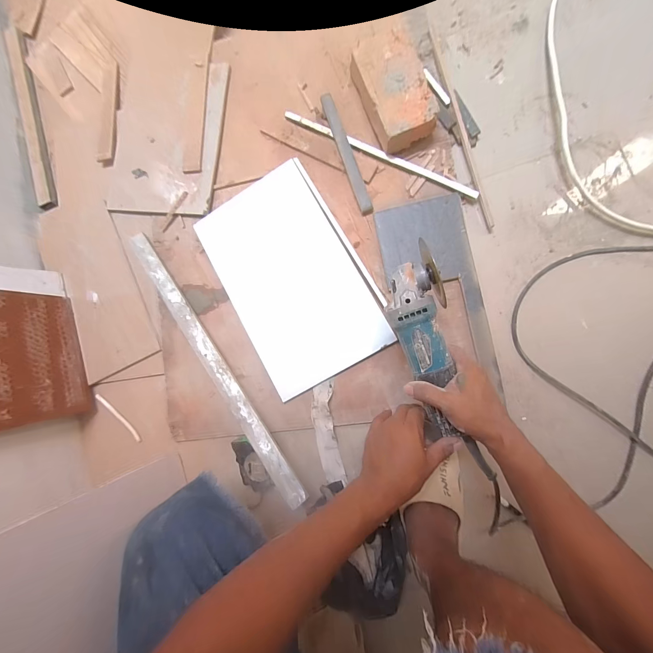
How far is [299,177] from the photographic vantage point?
1.899ft

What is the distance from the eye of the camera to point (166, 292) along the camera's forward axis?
59.6 cm

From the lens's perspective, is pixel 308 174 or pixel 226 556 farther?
pixel 308 174

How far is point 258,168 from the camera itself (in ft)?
1.967

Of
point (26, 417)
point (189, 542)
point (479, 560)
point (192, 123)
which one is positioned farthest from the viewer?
point (192, 123)

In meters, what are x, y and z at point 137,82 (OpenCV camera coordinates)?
(-0.415, -0.535, 0.671)

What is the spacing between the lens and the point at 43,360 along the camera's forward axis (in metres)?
0.573

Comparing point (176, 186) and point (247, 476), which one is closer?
point (247, 476)

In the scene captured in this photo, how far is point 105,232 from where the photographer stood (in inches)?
25.72

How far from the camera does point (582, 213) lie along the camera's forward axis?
51.0cm

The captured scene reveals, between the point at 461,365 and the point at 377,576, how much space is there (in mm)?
381

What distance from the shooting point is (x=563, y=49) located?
51.4cm

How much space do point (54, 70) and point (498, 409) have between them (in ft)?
3.800

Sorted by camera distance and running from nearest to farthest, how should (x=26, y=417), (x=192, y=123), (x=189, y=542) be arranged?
(x=189, y=542)
(x=26, y=417)
(x=192, y=123)

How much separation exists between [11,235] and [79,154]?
22.7cm

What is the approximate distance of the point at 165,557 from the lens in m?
0.334

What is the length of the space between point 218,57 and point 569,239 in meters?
0.751

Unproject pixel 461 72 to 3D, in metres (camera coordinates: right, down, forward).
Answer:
(0.246, -0.463, 0.558)

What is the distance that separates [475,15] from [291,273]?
1.938ft

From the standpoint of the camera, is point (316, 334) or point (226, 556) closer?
point (226, 556)

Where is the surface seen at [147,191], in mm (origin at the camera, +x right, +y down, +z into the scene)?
(-371, -281, 636)

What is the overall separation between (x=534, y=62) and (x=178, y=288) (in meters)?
0.760

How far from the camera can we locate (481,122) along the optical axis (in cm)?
55.3
